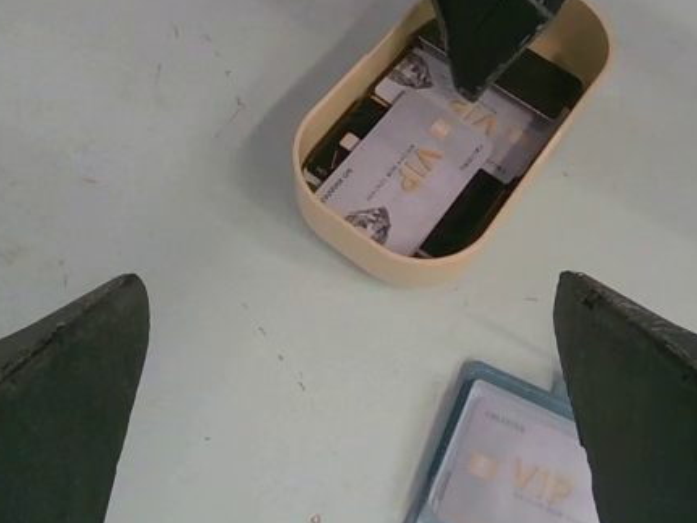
Is a rightward sweep from the image centre the one that risks meeting the smooth beige oval tray at <570, 44>? Format: JSON
Answer:
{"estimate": "yes"}
To find the smooth beige oval tray at <570, 44> in a copy of this photo rotated 180 degrees, should you look on the left or right? Format: JSON
Answer:
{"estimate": "left"}
